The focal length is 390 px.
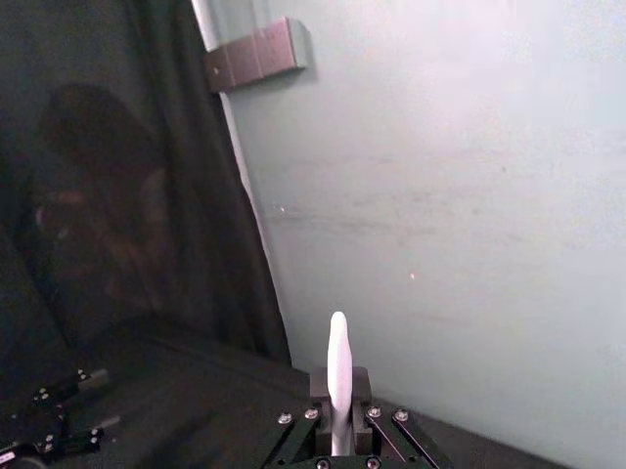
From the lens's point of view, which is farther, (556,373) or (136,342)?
(136,342)

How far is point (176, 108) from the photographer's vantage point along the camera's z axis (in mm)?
875

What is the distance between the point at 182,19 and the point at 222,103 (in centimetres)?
19.2

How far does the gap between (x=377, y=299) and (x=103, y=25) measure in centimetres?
81.2

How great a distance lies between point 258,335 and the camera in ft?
3.466

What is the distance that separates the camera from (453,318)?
75.9 cm

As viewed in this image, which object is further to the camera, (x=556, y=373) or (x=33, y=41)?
(x=33, y=41)

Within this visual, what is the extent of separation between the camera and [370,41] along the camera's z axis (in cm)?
66.2

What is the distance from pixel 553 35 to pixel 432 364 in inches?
25.14

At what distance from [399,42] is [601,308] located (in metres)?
0.532

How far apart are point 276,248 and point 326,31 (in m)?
0.522

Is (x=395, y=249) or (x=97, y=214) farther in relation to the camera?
(x=97, y=214)

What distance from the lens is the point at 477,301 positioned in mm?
714

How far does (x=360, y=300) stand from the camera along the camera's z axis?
0.889 m

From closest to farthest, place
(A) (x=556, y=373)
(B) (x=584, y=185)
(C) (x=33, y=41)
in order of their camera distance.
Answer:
(B) (x=584, y=185) < (A) (x=556, y=373) < (C) (x=33, y=41)

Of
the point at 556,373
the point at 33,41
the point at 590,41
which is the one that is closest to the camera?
the point at 590,41

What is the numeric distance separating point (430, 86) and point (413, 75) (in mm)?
36

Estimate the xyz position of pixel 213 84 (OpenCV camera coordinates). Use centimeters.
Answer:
(-22.6, -34.5, 87.8)

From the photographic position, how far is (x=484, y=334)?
730mm

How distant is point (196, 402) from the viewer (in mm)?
592

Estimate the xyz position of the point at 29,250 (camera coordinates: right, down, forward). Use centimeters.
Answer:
(-57.1, 3.1, 77.1)

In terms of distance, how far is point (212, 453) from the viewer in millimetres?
494

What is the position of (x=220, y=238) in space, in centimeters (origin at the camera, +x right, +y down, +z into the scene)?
(-23.3, 1.0, 97.7)
